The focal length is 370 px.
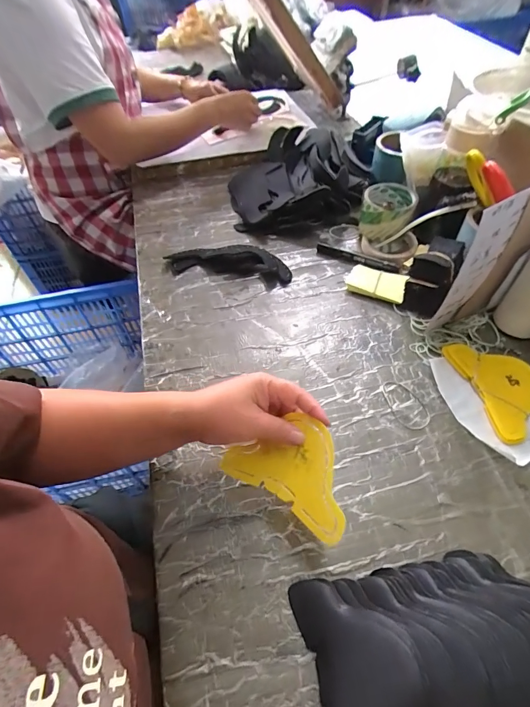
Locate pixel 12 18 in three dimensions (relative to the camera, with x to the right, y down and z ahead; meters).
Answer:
(-0.367, -0.486, 0.544)

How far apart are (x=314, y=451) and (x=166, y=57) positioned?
1.33 meters

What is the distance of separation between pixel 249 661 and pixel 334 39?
3.627 feet

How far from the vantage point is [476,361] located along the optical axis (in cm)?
49.6

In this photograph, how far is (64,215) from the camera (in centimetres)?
83.7

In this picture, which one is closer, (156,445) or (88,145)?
(156,445)

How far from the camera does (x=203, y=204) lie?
760 millimetres

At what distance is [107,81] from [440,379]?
29.03 inches

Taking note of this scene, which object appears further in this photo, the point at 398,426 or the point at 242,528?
the point at 398,426

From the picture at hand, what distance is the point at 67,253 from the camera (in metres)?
0.96

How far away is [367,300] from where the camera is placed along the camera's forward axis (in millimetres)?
585

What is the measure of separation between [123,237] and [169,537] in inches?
27.67

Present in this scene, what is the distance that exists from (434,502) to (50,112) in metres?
0.86

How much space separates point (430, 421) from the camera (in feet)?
1.50

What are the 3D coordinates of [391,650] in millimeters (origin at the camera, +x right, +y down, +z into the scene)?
(103, 242, 304)

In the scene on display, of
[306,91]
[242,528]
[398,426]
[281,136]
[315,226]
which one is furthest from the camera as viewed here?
[306,91]

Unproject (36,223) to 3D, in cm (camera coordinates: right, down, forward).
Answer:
(-77.7, -44.2, 127.4)

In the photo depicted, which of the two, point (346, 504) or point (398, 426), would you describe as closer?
point (346, 504)

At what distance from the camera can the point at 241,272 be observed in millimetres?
628

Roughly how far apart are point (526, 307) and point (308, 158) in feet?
1.53

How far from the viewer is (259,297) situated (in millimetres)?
595

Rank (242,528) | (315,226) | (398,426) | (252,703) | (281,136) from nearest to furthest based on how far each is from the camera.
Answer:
(252,703) → (242,528) → (398,426) → (315,226) → (281,136)

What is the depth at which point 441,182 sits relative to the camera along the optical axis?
0.58m
